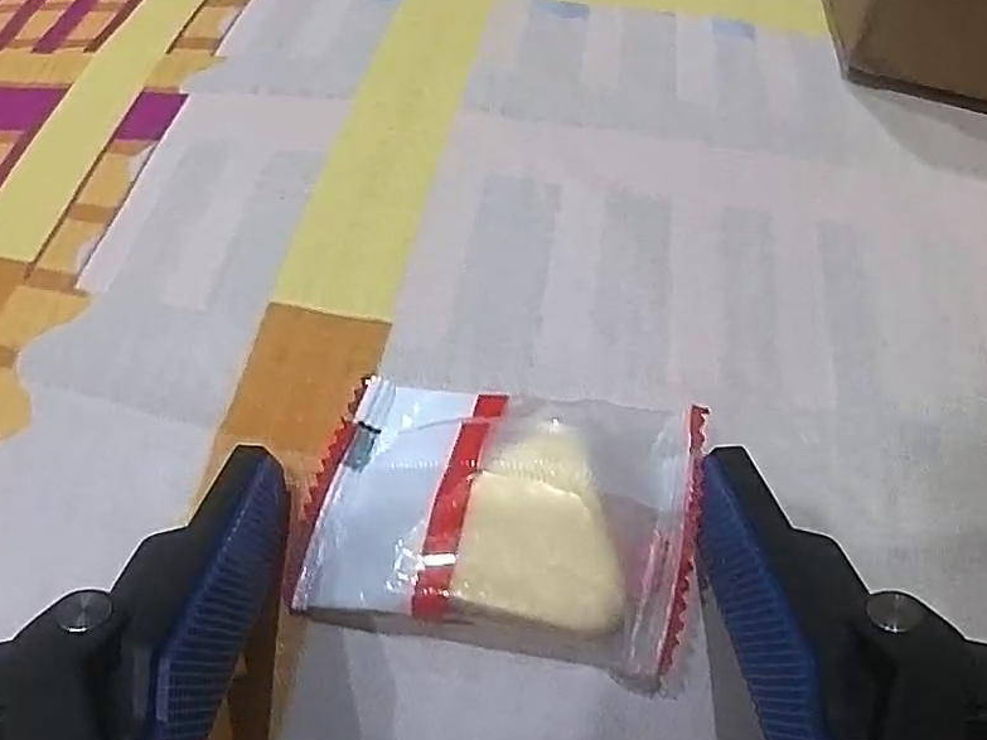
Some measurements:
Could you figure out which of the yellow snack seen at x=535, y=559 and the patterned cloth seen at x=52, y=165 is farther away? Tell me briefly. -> I think the patterned cloth.
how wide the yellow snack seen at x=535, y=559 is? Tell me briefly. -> That'd be about 22 mm.
